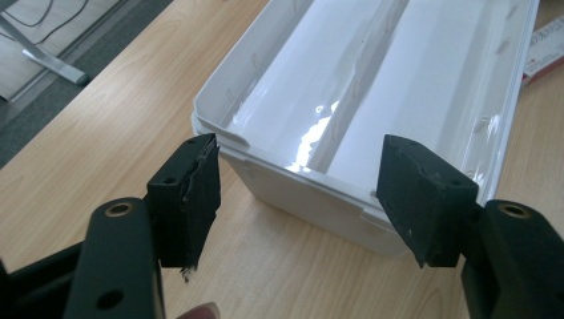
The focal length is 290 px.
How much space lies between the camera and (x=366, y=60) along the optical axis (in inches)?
8.58

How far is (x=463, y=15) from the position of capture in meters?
0.223

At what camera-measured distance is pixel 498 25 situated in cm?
21.1

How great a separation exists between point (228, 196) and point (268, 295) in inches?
4.20

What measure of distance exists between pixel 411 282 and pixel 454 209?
0.205m

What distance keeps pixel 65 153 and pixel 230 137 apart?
316mm

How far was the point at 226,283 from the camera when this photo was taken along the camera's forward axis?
266 mm

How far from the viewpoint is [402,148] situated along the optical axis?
94mm

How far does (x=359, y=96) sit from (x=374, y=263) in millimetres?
149

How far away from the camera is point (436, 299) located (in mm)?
236

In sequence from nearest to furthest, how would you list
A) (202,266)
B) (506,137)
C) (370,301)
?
1. (506,137)
2. (370,301)
3. (202,266)

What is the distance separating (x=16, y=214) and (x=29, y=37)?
183.2 centimetres

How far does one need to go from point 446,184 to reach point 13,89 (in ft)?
6.601

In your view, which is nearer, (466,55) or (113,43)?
(466,55)

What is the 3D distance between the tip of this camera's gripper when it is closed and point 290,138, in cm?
8.6

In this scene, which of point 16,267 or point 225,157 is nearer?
point 225,157

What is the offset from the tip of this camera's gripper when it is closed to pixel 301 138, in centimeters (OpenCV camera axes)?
(0.8, -0.9, 8.5)

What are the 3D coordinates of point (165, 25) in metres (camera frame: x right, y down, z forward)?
(-0.188, -0.216, 0.462)

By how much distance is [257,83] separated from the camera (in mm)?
221

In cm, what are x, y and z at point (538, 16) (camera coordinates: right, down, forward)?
(31.8, -17.8, 35.7)

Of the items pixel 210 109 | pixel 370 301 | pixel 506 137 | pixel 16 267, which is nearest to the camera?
pixel 506 137

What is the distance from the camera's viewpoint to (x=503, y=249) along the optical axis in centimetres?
5.9

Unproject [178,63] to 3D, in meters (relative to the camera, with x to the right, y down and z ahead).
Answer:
(-0.149, -0.139, 0.415)

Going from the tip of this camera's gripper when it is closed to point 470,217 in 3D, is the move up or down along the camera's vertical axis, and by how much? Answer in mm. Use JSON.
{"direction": "down", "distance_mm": 20}

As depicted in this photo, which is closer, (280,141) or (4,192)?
(280,141)

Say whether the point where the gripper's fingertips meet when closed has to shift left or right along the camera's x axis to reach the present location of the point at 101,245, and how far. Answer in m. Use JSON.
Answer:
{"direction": "left", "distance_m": 0.043}

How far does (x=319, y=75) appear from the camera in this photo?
0.714ft
